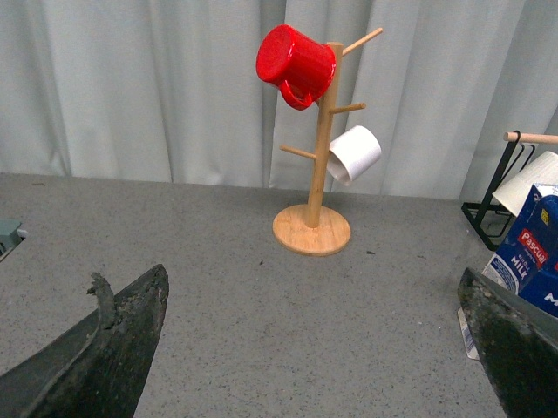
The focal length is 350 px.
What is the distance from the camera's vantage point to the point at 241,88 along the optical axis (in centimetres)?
58.9

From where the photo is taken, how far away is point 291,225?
57.8 centimetres

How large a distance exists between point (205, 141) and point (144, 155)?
0.409 ft

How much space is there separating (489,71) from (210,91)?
1.530ft

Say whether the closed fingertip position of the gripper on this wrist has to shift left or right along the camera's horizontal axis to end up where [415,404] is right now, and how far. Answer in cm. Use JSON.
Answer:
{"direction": "right", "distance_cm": 13.0}

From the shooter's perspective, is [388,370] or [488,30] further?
[488,30]

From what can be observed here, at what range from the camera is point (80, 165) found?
2.235 feet

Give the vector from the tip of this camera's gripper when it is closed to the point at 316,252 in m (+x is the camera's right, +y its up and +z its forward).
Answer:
(0.047, -0.039, 0.426)

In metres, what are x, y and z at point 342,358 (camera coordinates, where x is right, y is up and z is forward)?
(0.072, -0.163, 0.392)

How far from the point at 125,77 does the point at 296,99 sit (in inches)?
14.07

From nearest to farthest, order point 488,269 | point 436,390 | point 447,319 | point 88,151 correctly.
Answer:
point 436,390
point 488,269
point 447,319
point 88,151

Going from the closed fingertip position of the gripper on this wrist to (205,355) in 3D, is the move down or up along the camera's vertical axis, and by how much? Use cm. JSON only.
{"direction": "down", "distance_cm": 13.8}

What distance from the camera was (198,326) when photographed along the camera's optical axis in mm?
414

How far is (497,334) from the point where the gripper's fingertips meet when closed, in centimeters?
4.7

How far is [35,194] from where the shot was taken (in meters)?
0.63

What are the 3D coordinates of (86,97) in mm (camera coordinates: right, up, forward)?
(-335, 206, 605)

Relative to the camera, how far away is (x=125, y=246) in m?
0.53

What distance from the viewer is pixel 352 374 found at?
14.77 inches

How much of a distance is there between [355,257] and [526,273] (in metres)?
0.23

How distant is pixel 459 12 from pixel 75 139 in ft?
2.26

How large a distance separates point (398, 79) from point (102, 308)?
23.63 inches

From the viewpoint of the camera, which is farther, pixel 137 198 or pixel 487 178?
pixel 487 178

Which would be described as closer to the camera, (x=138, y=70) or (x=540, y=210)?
(x=540, y=210)

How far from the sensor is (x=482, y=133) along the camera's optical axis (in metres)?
0.65

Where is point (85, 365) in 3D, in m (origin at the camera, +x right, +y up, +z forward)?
(-0.035, -0.028, 0.063)

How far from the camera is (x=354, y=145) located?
499 millimetres

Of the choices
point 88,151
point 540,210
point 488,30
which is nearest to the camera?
point 540,210
